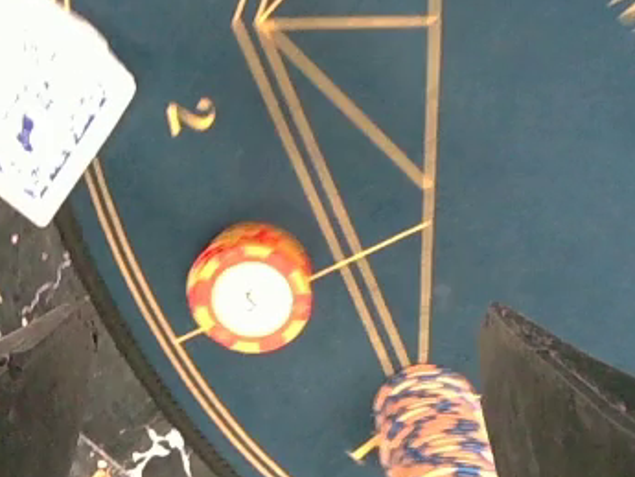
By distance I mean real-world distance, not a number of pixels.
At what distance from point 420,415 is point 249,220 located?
0.094 metres

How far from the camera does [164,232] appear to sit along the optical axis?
0.275 meters

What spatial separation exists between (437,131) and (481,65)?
27 mm

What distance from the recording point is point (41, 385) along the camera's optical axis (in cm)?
11.6

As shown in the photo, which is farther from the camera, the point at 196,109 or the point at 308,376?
the point at 308,376

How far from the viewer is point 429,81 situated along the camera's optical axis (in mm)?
253

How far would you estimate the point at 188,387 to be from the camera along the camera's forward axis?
11.61 inches

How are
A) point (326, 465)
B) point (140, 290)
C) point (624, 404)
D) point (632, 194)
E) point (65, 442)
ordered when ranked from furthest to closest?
point (326, 465) → point (140, 290) → point (632, 194) → point (65, 442) → point (624, 404)

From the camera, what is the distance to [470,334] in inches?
11.11

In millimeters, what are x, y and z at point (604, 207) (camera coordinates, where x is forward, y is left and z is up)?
(264, -104, 11)

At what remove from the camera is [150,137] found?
0.264m

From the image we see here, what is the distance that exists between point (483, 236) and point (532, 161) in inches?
1.28

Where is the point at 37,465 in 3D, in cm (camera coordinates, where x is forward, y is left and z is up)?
(11.4, 4.5, -3.6)

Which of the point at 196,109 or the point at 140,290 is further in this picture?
the point at 140,290

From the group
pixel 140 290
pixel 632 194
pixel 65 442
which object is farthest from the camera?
pixel 140 290

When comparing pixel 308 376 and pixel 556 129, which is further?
pixel 308 376

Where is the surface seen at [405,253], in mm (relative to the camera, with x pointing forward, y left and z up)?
(273, -33, -5)

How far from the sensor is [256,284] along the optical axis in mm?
248

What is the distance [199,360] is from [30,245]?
8.2 cm

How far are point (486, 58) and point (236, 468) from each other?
0.192 m

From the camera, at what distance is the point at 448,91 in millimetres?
254

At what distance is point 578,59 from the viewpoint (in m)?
0.249

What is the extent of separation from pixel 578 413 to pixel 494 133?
174 mm
